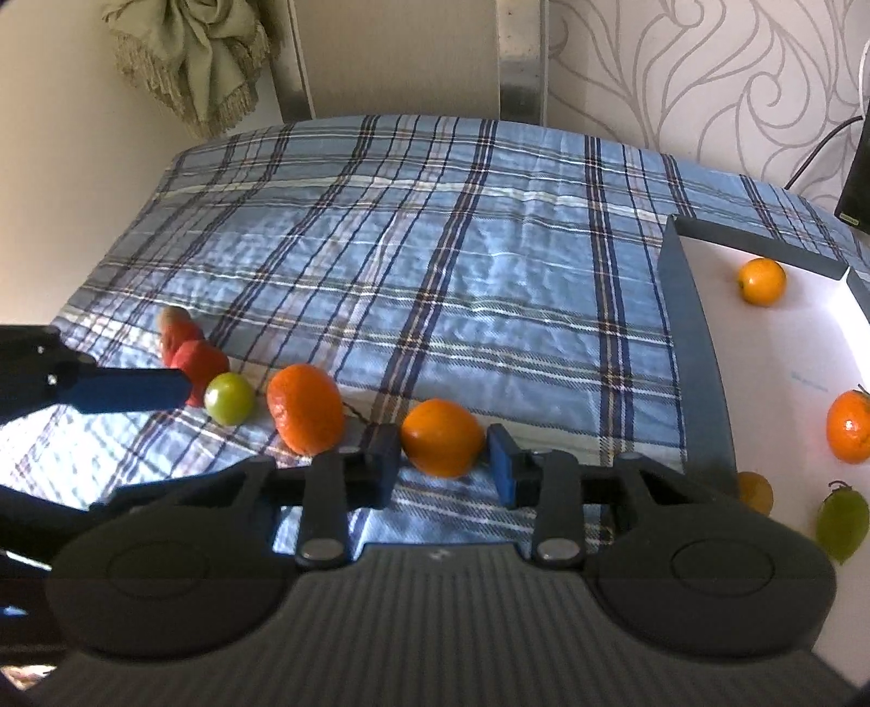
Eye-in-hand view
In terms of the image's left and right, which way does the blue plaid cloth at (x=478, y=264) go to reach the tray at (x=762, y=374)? right
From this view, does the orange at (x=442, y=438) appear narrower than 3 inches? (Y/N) Y
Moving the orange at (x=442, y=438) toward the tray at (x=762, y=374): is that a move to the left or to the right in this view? right
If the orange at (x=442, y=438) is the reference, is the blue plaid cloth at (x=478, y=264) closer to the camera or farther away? farther
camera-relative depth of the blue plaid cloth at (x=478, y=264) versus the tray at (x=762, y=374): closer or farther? farther
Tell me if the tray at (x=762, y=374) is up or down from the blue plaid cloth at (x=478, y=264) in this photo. down
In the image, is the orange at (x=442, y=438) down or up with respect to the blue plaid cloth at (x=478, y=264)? down
